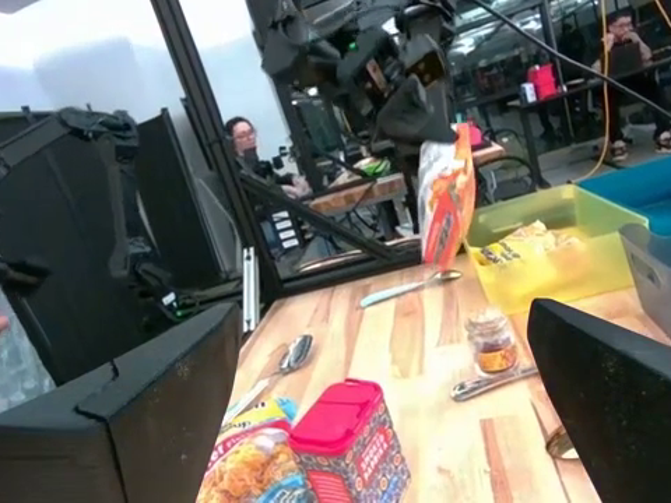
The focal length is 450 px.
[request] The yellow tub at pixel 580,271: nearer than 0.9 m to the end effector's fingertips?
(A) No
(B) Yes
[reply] (B)
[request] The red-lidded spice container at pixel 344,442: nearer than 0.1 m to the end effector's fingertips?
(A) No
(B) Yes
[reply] (A)
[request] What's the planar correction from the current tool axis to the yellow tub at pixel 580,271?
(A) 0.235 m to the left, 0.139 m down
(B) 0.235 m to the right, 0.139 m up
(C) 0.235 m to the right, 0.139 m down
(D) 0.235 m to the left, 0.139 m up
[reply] (C)
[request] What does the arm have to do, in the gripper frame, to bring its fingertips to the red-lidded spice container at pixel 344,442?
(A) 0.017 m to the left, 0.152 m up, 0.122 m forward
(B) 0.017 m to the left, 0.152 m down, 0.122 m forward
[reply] (B)
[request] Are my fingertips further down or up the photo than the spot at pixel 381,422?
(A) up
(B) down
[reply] (A)
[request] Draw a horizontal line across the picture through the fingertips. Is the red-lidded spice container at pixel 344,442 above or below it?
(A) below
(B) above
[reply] (A)
